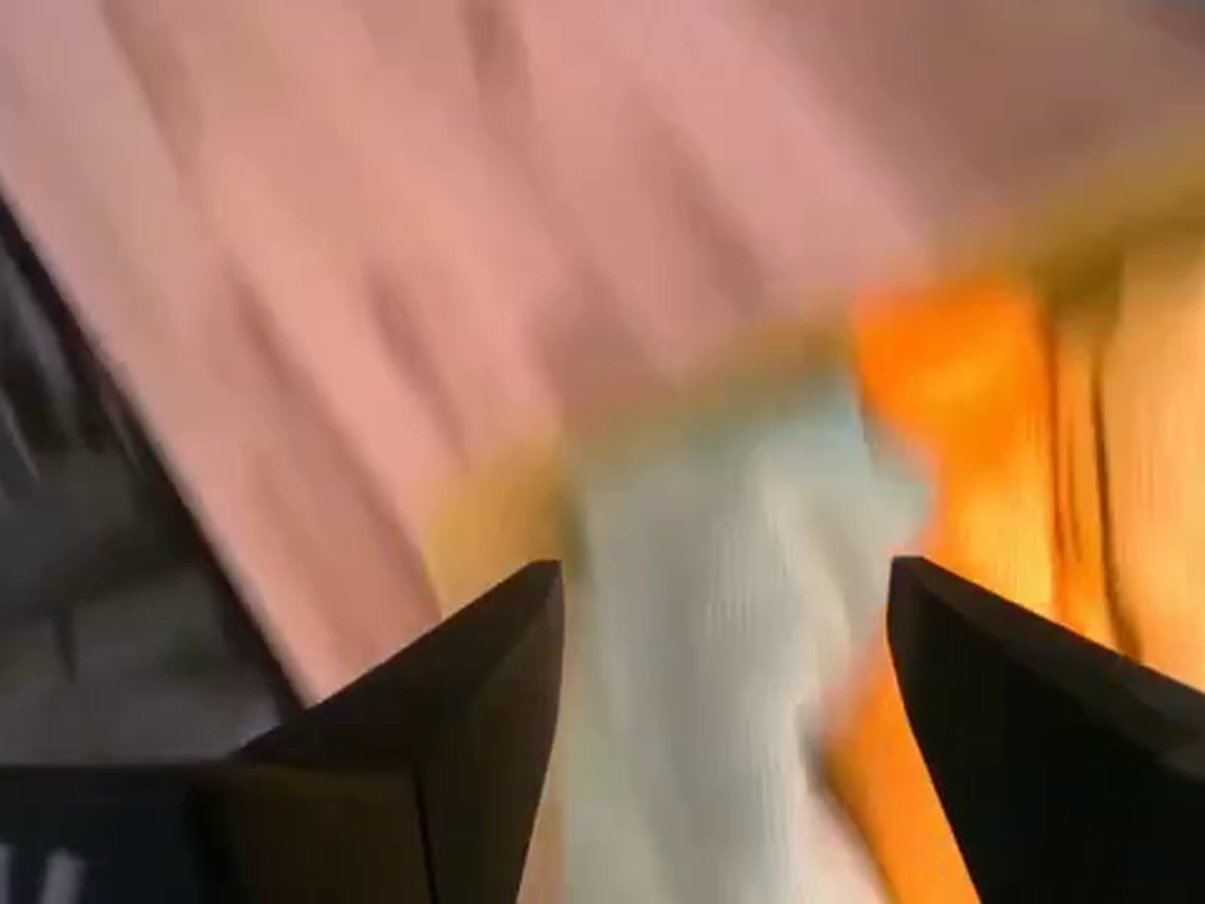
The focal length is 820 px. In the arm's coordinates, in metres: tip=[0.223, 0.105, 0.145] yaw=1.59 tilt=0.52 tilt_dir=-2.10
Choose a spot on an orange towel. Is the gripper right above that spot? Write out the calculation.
Orange towel: pixel (970, 403)
Where the gripper would land: (915, 472)
Error right in the image ≈ 0.015 m
Error up in the image ≈ 0.022 m
Image right, in the arm's axes = (cos(yaw), sin(yaw)) = (cos(1.59), sin(1.59)) = (-0.019, 1.000)
Image up, in the arm's axes = (-sin(yaw), cos(yaw)) = (-1.000, -0.019)
Move = error right × image right + error up × image up = 0.015 × (-0.019, 1.000) + 0.022 × (-1.000, -0.019) = (-0.022, 0.015) m
Goal = tip + move = (0.223, 0.105) + (-0.022, 0.015) = (0.201, 0.120) m
Length of the move = √((-0.022)² + 0.015²) = 0.027 m
Lined up (within 0.02 m)? 0.027 ≥ 0.02, so no
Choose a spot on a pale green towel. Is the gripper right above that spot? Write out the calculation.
Pale green towel: pixel (706, 629)
Where the gripper would land: (915, 472)
Error right in the image ≈ -0.067 m
Error up in the image ≈ -0.058 m
Image right, in the arm's axes = (cos(yaw), sin(yaw)) = (cos(1.59), sin(1.59)) = (-0.019, 1.000)
Image up, in the arm's axes = (-sin(yaw), cos(yaw)) = (-1.000, -0.019)
Move = error right × image right + error up × image up = -0.067 × (-0.019, 1.000) + (-0.058) × (-1.000, -0.019) = (0.059, -0.066) m
Goal = tip + move = (0.223, 0.105) + (0.059, -0.066) = (0.282, 0.039) m
Length of the move = √(0.059² + (-0.066)²) = 0.089 m
Lined up (within 0.02 m)? 0.089 ≥ 0.02, so no
